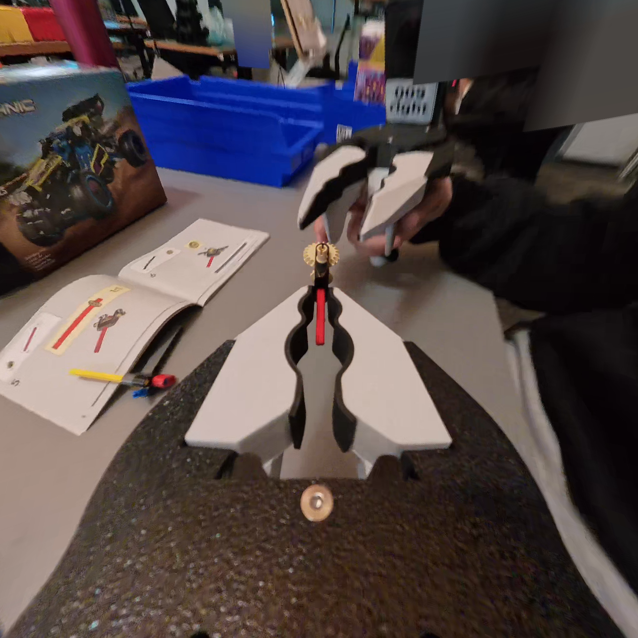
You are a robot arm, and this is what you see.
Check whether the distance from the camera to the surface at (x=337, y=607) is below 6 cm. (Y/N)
Y.
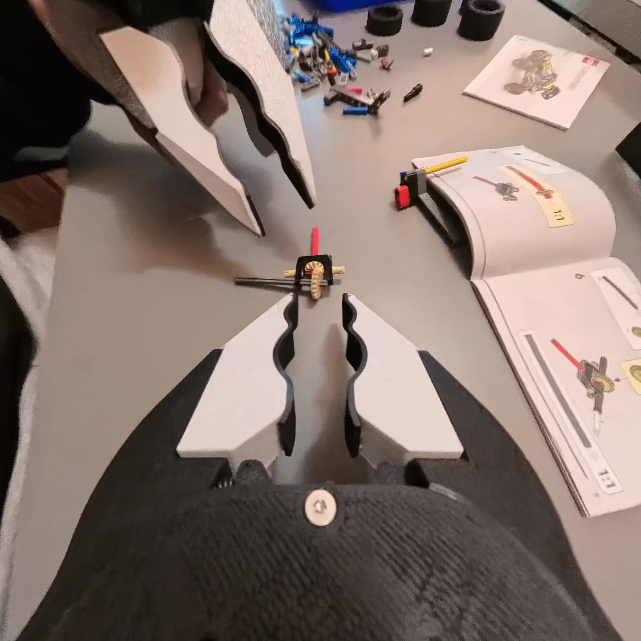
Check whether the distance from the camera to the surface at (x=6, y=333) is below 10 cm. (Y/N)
N.
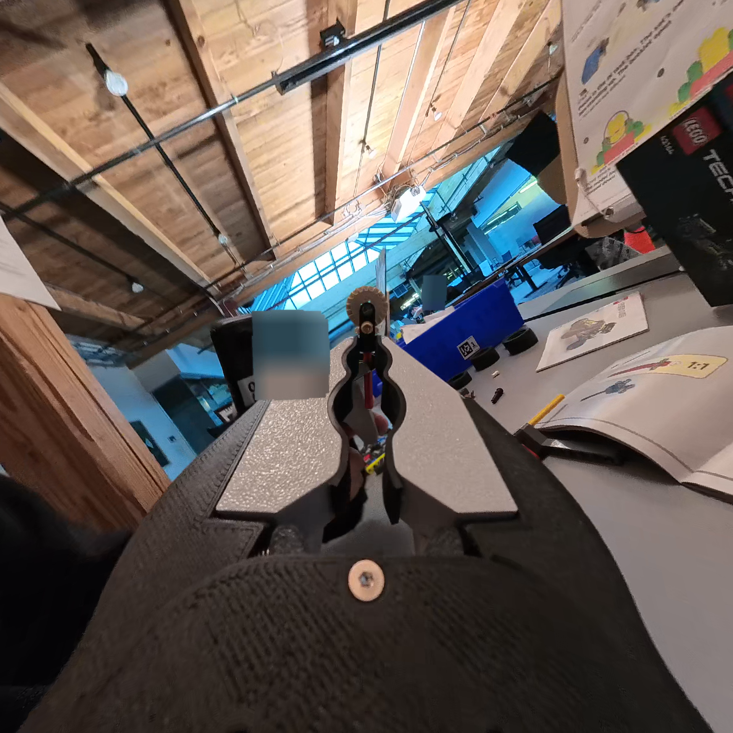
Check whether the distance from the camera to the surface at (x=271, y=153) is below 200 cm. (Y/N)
N.
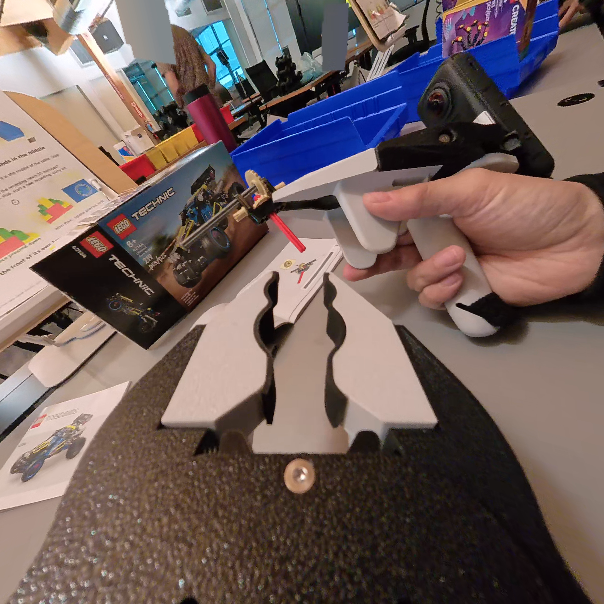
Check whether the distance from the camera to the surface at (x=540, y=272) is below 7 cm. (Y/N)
N.
